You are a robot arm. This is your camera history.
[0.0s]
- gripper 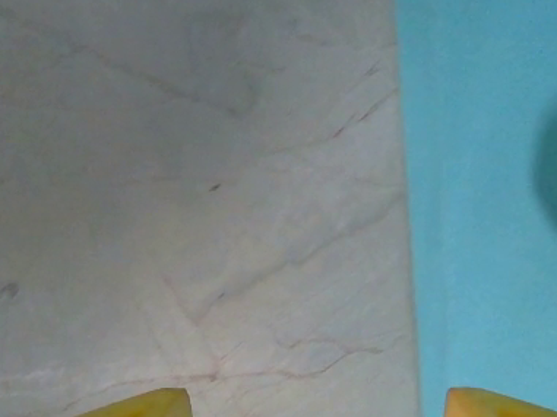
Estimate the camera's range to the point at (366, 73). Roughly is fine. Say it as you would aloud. fifteen centimetres
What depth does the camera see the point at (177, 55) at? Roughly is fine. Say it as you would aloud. thirteen centimetres
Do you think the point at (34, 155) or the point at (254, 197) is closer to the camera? the point at (34, 155)
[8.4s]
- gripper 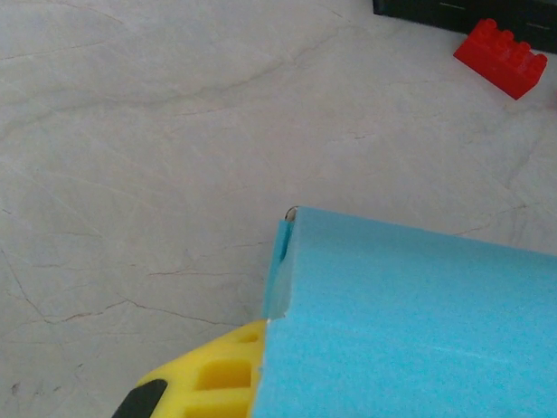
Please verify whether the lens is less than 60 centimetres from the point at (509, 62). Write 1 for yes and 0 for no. 1
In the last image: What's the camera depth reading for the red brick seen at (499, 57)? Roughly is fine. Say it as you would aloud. twenty-eight centimetres
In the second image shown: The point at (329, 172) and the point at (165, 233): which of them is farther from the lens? the point at (329, 172)
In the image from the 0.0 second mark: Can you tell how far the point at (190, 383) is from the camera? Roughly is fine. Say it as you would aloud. fifteen centimetres
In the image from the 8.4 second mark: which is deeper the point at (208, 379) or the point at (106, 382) the point at (106, 382)
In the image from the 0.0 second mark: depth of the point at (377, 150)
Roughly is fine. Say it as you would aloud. fifteen centimetres
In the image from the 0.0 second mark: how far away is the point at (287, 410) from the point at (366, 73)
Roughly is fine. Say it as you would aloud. ten centimetres
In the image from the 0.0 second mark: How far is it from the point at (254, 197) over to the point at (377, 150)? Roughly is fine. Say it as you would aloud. four centimetres
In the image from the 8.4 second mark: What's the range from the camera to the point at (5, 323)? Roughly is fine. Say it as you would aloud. sixteen centimetres
